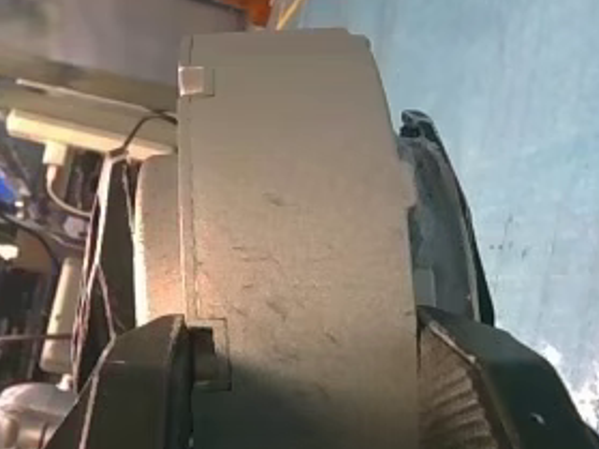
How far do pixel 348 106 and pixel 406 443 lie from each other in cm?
4.1

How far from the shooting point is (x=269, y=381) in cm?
9.3

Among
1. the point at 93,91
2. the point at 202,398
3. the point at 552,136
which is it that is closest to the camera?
the point at 202,398

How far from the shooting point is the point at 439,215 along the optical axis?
0.111 meters

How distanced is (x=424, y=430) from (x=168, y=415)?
3.2 cm

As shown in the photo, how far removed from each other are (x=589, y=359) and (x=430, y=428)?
0.623 feet

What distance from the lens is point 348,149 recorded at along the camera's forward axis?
102 mm

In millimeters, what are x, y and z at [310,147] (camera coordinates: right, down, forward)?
(1, -9, 102)

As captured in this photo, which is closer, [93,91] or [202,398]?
[202,398]

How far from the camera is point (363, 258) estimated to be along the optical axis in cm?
9.6

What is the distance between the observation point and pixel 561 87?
0.326 m

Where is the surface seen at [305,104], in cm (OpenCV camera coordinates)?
(0.1, -1.5, 10.6)

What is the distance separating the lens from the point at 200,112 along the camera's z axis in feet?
0.345

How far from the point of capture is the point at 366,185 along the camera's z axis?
99 millimetres

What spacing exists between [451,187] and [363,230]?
23mm

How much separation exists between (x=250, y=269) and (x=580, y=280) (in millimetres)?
209

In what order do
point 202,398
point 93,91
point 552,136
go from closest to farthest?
point 202,398 → point 552,136 → point 93,91

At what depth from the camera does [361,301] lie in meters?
0.094

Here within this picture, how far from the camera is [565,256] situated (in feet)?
0.962

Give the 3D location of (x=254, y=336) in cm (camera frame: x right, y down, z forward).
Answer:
(-0.5, 1.2, 9.3)

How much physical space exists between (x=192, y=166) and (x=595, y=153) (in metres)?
0.220
